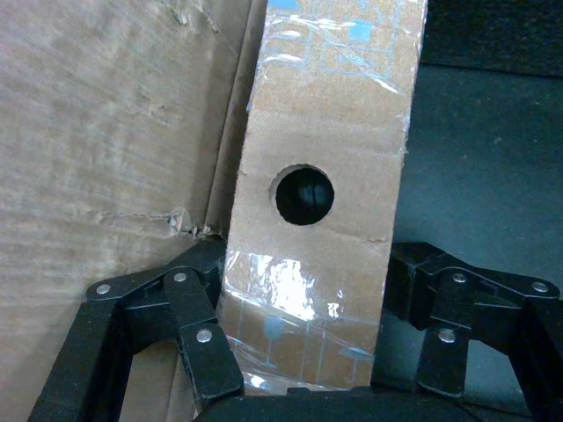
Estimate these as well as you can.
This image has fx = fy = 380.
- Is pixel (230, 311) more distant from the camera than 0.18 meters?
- No
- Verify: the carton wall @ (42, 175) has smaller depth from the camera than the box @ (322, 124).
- Yes
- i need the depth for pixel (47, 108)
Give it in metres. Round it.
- The camera is 0.09 meters from pixel (47, 108).
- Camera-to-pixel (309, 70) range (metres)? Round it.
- It's about 0.13 meters away.
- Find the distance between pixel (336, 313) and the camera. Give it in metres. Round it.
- 0.12 meters or so.
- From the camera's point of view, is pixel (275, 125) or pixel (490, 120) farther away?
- Probably pixel (490, 120).
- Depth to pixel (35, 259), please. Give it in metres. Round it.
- Pixel (35, 259) sits about 0.09 meters away.
